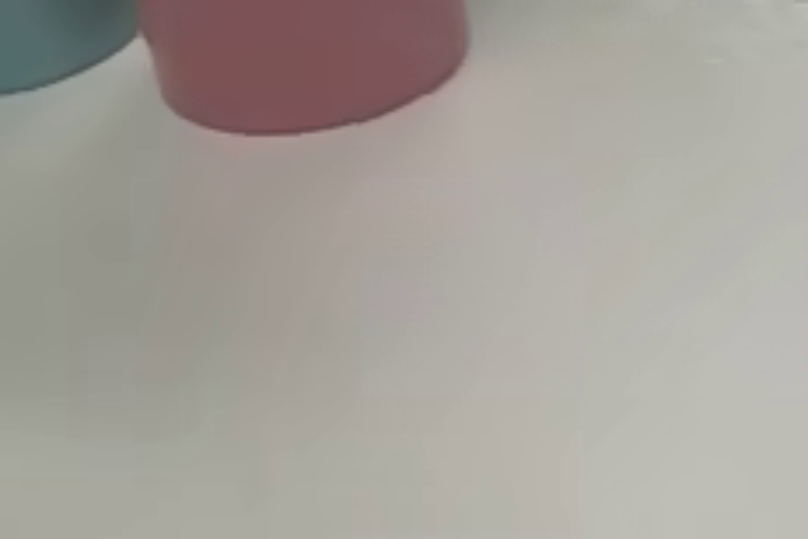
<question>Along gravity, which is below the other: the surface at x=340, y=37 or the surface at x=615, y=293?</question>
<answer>The surface at x=615, y=293</answer>
